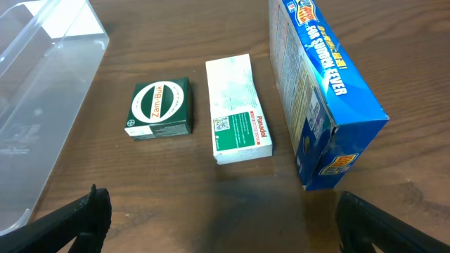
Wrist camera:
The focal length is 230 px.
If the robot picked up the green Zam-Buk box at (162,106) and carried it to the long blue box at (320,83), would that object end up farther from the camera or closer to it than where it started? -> closer
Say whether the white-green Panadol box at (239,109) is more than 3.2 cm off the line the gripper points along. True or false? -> False.
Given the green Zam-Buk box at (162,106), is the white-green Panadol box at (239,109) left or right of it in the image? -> right
